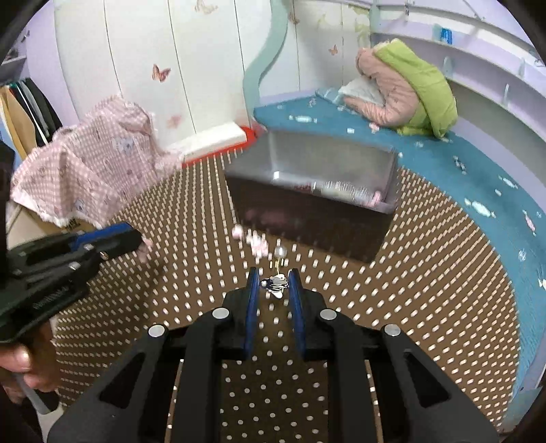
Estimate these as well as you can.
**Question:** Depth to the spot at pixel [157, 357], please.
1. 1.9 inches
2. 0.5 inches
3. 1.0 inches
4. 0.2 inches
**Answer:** 1. 1.9 inches

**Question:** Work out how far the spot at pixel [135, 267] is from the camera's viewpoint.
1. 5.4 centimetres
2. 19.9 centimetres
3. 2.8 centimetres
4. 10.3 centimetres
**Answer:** 2. 19.9 centimetres

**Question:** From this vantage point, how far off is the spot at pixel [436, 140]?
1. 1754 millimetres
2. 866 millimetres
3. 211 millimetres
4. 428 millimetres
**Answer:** 2. 866 millimetres

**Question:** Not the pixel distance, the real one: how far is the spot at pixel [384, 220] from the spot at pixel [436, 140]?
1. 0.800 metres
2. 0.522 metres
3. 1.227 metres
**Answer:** 3. 1.227 metres

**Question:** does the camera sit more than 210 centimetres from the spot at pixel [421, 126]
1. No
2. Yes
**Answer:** 1. No

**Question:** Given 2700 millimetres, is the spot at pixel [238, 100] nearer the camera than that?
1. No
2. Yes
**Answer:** 2. Yes

